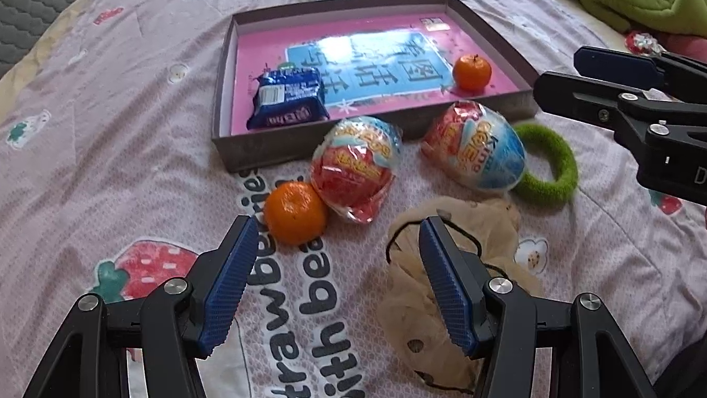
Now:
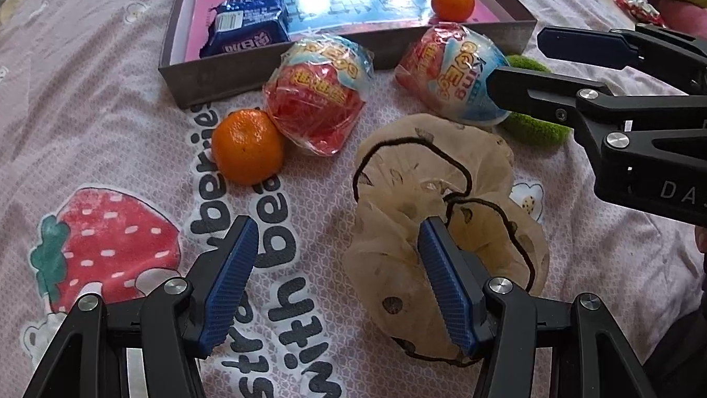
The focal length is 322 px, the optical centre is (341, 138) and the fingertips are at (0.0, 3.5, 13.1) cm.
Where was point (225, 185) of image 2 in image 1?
[275, 244]
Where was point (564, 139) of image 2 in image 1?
[569, 198]
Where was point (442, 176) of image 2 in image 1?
[457, 243]
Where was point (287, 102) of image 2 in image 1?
[331, 179]
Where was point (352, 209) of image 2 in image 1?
[384, 267]
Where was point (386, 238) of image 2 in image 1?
[411, 295]
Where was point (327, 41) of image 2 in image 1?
[363, 124]
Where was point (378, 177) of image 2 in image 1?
[406, 244]
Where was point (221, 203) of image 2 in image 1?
[271, 260]
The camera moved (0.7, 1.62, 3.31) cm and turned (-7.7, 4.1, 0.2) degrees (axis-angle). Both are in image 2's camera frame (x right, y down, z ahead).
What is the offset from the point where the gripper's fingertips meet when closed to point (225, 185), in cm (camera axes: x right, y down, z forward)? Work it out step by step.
In image 1: (275, 244)
Lens distortion: small
With the camera's turn undone = (275, 244) rotated by (7.7, -4.1, -0.2) degrees = (254, 199)
Disparity in x = 254 − 225 = 29 px
Pixels from centre = 254 − 341 = -87 px
Depth = (focal length × move right − pixels from centre × move ahead) / disparity = (322 × 0.7 − (-87) × 3.31) / 29 = (225.4 − (-287.97)) / 29 = 513.37 / 29 = 17.7 cm
Right of the camera ≈ -6.7 cm
Down from the camera ≈ 2.7 cm
From the fingertips = (right, down, depth) − fingertips = (-6.7, 2.7, 17.7) − (0.0, 3.5, 13.1) = (-6.7, -0.8, 4.6) cm
Between the fingers? no
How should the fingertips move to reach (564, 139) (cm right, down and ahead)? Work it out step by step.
In image 1: (569, 198)
Lens distortion: too large to triangulate
Depth ≈ 19.1 cm
Right of the camera ≈ 16.0 cm
Down from the camera ≈ 0.0 cm
From the fingertips = (right, down, depth) − fingertips = (16.0, 0.0, 19.1) − (0.0, 3.5, 13.1) = (16.0, -3.5, 6.0) cm
Between the fingers? no
